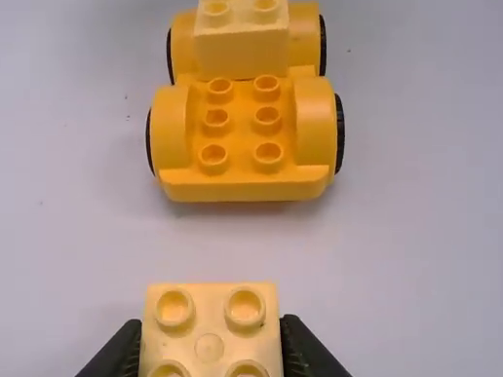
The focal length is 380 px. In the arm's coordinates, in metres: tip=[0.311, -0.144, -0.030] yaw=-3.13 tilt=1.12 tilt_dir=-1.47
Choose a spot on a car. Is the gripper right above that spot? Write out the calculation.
Car: at (246, 186)
Spot straight below the gripper: (212, 339)
Gap right in the picture ≈ 0.011 m
Gap up in the picture ≈ 0.042 m
Picture right, in the arm's axes = (cos(yaw), sin(yaw)) = (cos(-3.13), sin(-3.13)) = (-1.000, -0.012)
Picture up, in the arm's axes = (-sin(yaw), cos(yaw)) = (0.012, -1.000)
Move = gap right * picture right + gap up * picture up = 0.011 * (-1.000, -0.012) + 0.042 * (0.012, -1.000) = (-0.010, -0.042) m
Goal = tip + move = (0.311, -0.144) + (-0.010, -0.042) = (0.301, -0.186) m
Distance to move = sqrt((-0.010)^2 + (-0.042)^2) = 0.043 m
Lined up (within 0.02 m)? 0.043 >= 0.02, so no
